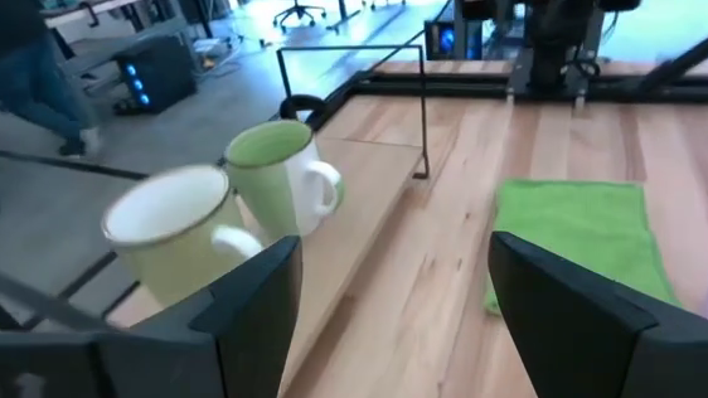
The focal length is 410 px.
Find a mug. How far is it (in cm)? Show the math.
Pixel: (173, 231)
Opposite edges: (126, 262), (233, 196)
Span in pixels = sqrt((233 - 126)^2 + (262 - 196)^2) = 126 px
Real span: about 8.7 cm
Depth = focal length * real span / span in pixels = 410 * 8.7 / 126 = 28.3 cm
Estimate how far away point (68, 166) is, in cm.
253.5
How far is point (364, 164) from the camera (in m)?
0.54
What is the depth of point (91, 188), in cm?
239.2
